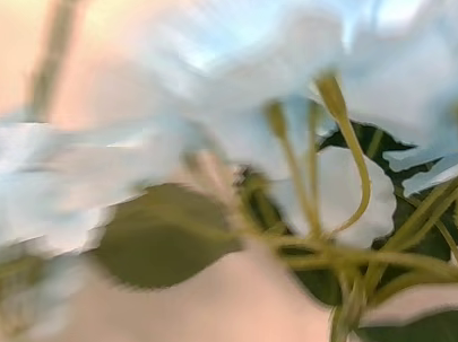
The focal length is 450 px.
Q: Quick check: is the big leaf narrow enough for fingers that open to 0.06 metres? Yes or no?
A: Yes.
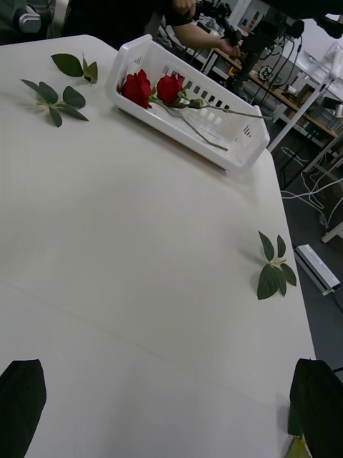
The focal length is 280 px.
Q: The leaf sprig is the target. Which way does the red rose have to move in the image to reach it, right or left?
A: right
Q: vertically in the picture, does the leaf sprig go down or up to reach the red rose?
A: up
